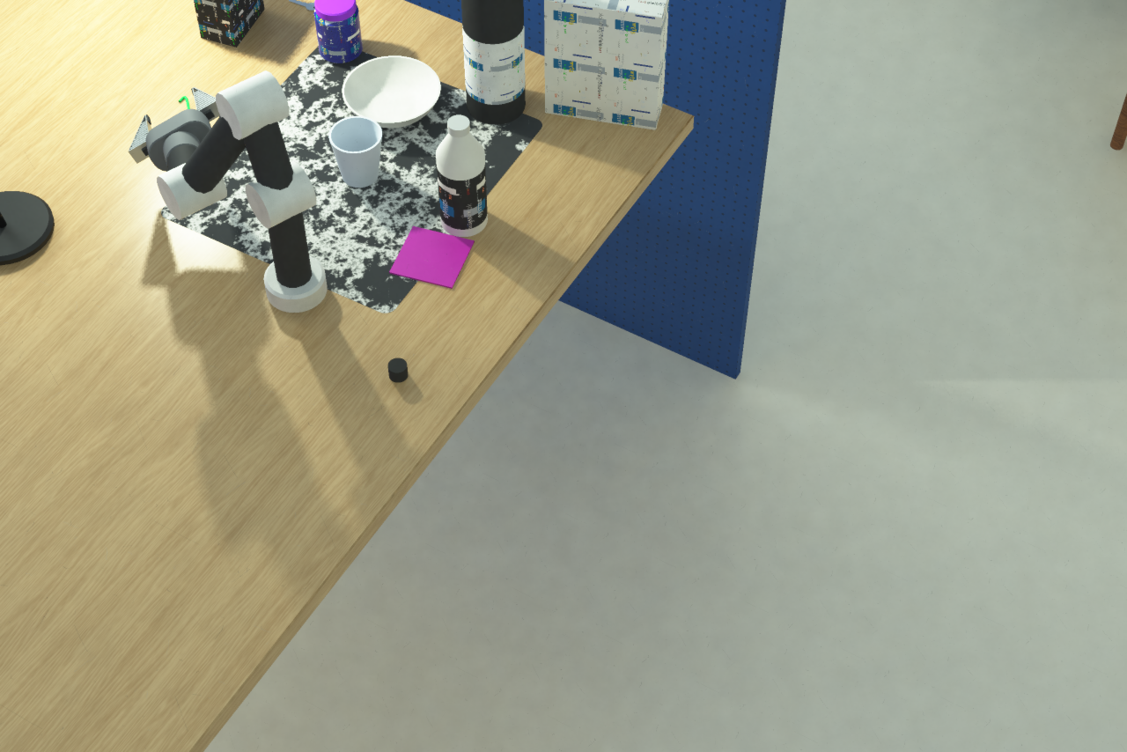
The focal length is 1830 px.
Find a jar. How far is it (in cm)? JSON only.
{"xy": [338, 30], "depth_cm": 273.3}
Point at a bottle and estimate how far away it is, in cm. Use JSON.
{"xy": [461, 180], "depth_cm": 247.8}
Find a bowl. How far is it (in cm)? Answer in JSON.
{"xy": [392, 91], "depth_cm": 274.6}
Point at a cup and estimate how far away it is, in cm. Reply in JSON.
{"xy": [357, 150], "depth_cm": 263.9}
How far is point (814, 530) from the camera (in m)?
3.349
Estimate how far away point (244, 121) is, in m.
2.243
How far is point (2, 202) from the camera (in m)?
2.582
